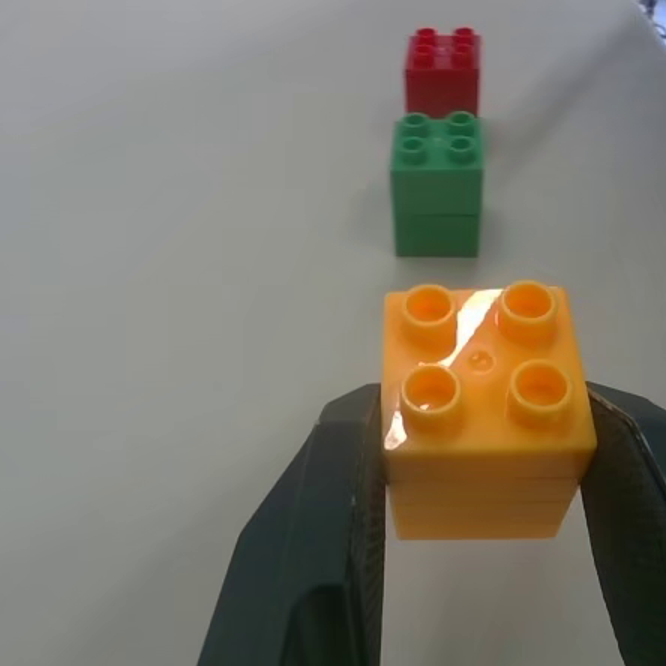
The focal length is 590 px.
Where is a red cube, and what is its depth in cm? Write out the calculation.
Pixel: (441, 68)
Endpoints: (405, 72), (479, 72)
Apparent size = 479 - 405 = 74 px
Real size ≈ 3.0 cm
Distance = focal length * real size / apparent size = 590 * 3.0 / 74 = 23.9 cm
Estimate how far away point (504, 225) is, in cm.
22.4
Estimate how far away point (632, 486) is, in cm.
7.4
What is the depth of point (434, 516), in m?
0.10
